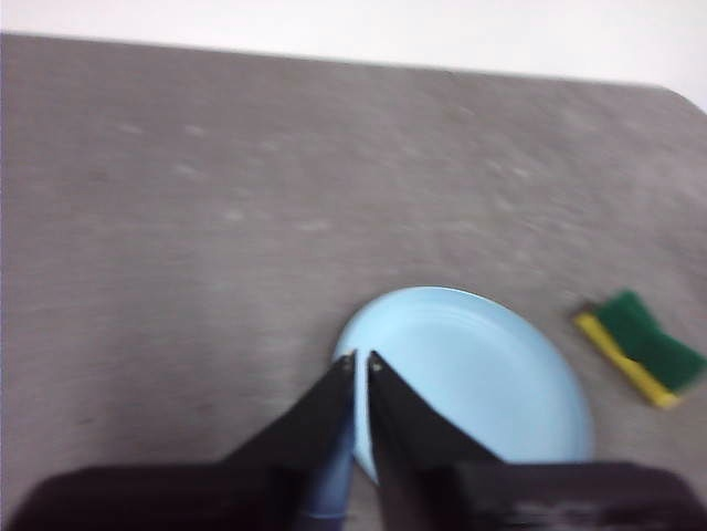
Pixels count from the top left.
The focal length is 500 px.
The plate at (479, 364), left or right of the fingertips, and how much, in cm? Answer in a sentence.

The off-center distance of the plate from the gripper centerline is 10.0 centimetres to the right.

For this image, determine the depth of the plate. [cm] Answer in a sentence.

Relative to the camera, the plate sits at a depth of 42.6 centimetres.

